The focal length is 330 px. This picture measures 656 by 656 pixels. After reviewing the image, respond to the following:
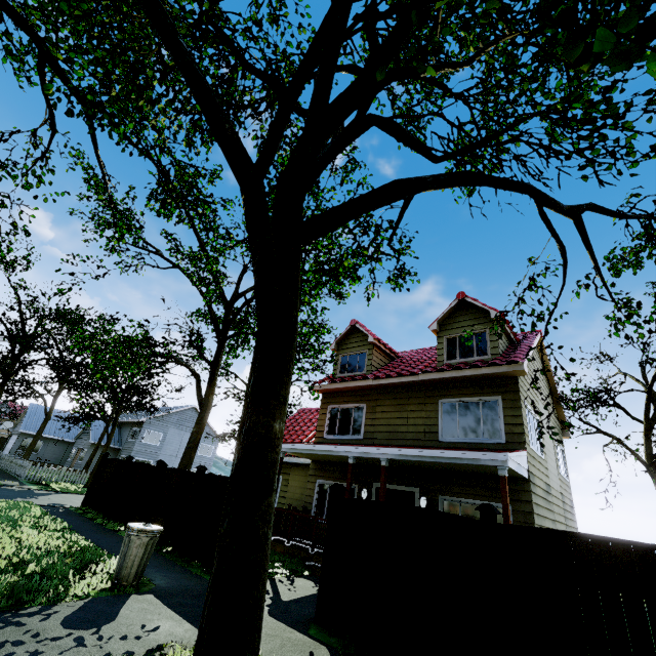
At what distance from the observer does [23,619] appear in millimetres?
4449

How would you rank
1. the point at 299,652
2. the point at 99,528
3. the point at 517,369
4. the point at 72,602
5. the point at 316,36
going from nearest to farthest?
the point at 316,36
the point at 299,652
the point at 72,602
the point at 517,369
the point at 99,528

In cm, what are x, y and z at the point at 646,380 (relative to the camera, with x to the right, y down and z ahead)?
(1690, 280, 1742)

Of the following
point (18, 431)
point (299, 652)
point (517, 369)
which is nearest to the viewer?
point (299, 652)

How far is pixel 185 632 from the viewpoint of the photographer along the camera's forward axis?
184 inches

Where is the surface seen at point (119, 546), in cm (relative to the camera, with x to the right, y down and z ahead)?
(-557, 584, 876)

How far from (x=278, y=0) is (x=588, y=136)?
421 inches

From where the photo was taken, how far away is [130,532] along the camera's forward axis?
624cm

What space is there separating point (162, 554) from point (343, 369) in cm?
905

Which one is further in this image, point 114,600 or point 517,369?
point 517,369

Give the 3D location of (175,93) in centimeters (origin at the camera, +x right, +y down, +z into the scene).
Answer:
(-351, -540, 756)

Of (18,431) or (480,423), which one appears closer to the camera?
(480,423)

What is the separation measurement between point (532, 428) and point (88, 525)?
15.1 meters

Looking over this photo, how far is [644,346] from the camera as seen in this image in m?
17.5

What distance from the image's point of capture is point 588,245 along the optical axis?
768 centimetres

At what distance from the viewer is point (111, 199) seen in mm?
12172

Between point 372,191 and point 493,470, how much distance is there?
7.64m

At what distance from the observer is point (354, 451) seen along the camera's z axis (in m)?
10.3

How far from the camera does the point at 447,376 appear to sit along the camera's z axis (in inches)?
435

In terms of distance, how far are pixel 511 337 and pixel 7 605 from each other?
14.1 metres

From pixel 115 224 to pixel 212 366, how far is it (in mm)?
8598

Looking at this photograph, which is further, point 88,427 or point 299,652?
point 88,427

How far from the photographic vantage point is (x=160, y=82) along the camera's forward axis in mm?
7445
